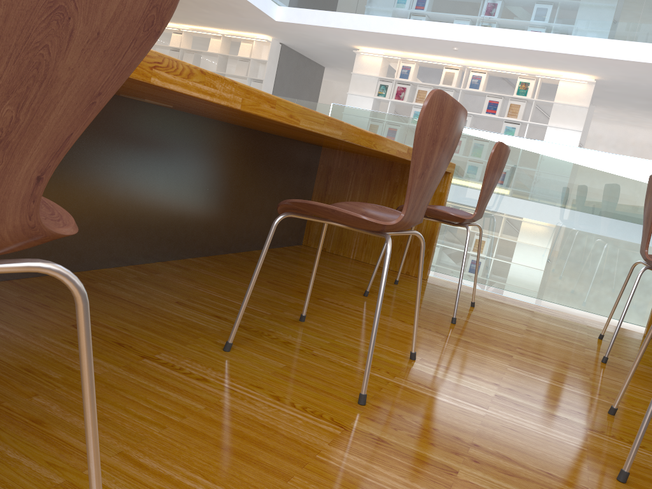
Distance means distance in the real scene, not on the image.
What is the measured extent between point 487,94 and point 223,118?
7.58 m

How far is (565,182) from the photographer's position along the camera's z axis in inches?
108

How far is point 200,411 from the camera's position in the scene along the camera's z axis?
1.05 meters

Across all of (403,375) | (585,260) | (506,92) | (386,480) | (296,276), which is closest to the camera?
(386,480)

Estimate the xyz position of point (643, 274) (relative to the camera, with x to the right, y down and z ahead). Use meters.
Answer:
(1.50, 0.14, 2.67)

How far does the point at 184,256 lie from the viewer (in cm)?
223

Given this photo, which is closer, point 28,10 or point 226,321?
point 28,10

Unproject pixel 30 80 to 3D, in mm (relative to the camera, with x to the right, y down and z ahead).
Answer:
(-213, -118, 406)

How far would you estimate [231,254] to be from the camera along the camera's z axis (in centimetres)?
251

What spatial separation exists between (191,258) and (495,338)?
1.20m

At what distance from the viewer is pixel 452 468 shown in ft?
3.40

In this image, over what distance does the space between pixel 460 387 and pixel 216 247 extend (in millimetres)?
1301

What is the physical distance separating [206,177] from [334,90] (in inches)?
483

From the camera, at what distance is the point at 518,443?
120 centimetres

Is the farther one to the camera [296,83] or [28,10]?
[296,83]

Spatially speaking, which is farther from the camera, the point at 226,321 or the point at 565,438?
the point at 226,321

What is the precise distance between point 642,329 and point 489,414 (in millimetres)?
11810

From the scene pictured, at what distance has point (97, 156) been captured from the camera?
171 centimetres

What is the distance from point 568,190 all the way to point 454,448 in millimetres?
1996

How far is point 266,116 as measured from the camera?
115 cm

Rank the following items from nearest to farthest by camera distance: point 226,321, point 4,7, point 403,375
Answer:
point 4,7
point 403,375
point 226,321

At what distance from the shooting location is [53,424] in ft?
2.98

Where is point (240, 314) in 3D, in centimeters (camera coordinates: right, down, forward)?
(-21, 17, 137)
